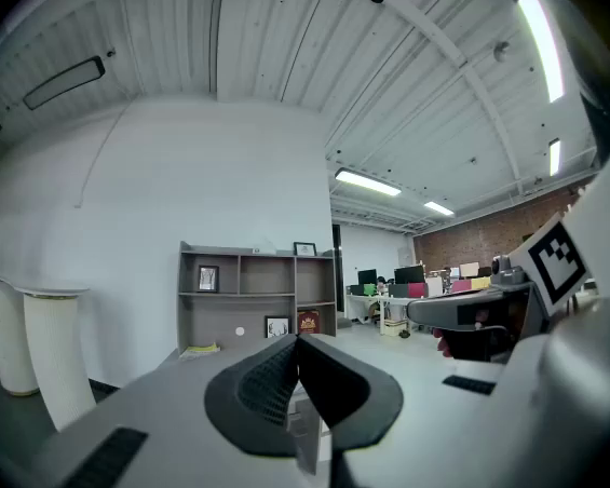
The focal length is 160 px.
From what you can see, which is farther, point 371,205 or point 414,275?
point 371,205

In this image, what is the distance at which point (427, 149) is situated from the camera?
1.97 meters

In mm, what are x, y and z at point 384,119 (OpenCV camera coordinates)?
(963, -1483, 1600)

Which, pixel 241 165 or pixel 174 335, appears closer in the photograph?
pixel 174 335

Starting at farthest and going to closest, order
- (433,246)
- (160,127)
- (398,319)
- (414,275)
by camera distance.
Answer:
(433,246)
(398,319)
(414,275)
(160,127)

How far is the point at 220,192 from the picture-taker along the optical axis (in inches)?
38.26

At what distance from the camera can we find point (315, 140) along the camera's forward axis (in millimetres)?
1398

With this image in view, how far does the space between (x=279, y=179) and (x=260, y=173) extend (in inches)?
5.57

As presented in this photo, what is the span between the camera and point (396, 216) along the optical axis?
4.08 metres

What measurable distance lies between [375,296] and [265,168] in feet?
10.62

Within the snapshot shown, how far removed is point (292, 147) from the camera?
1.28 meters

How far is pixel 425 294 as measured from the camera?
2.17 m

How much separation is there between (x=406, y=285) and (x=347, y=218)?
7.671 feet

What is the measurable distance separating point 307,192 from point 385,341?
9.424ft

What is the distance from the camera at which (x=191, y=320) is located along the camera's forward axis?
2.440ft

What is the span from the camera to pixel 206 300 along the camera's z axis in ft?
2.63

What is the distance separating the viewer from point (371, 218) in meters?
4.53

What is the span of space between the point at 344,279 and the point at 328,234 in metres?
3.25

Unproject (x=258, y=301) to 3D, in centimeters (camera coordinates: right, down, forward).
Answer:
(-27.3, 34.3, 91.0)

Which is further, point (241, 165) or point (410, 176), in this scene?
point (410, 176)

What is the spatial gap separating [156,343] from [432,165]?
155.08 inches

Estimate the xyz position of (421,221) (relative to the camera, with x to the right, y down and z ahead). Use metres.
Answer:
(3.471, -0.682, 4.350)

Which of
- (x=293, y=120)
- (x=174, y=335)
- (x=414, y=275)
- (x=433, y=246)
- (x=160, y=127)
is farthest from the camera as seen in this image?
(x=433, y=246)
